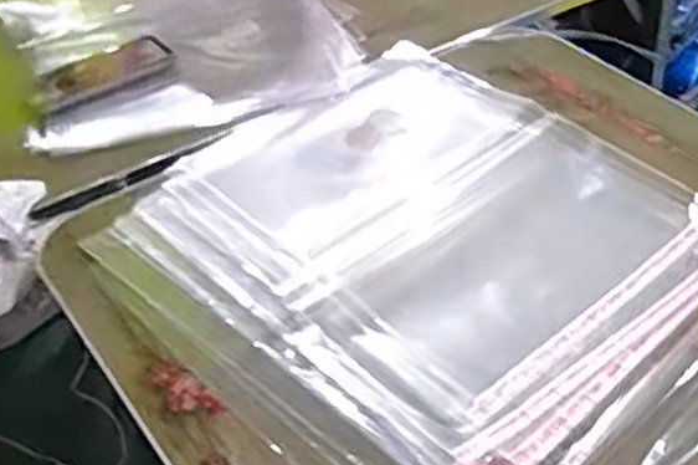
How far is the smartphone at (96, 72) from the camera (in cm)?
93.1
